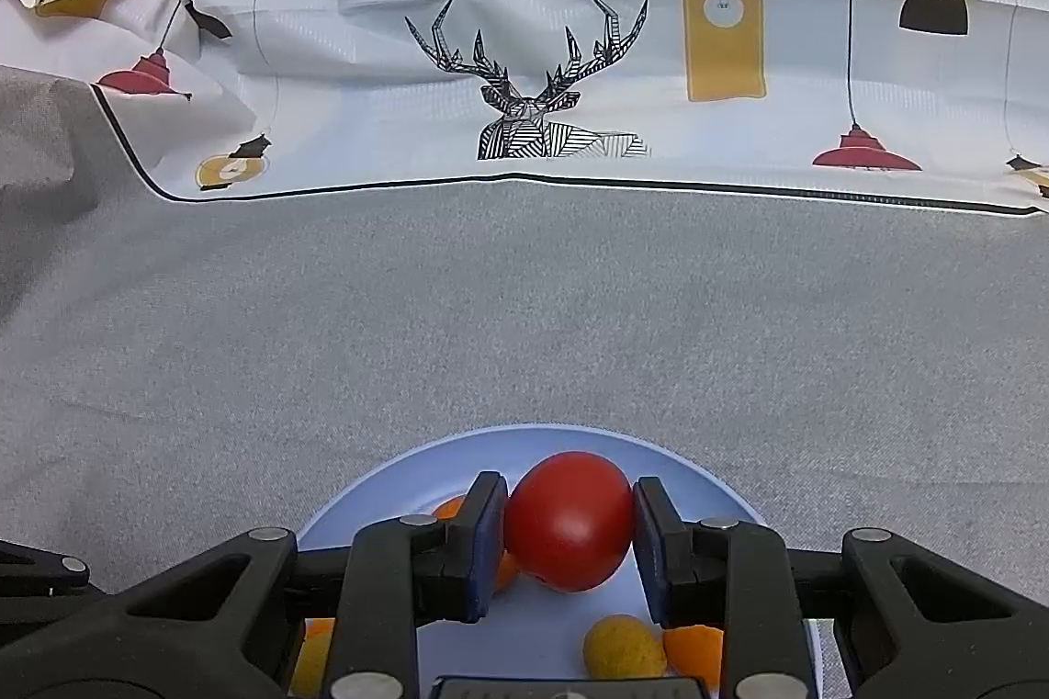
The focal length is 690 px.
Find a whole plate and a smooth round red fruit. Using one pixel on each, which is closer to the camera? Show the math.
Whole plate: at (534, 628), depth ~ 23.8 cm
Smooth round red fruit: at (569, 516), depth ~ 13.3 cm
Compare the depths: 13.3 < 23.8
Answer: smooth round red fruit
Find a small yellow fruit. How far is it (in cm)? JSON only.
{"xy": [621, 648], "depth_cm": 21.2}
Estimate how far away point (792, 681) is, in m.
0.058
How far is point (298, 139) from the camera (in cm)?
52.9
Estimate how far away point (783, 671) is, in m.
0.060
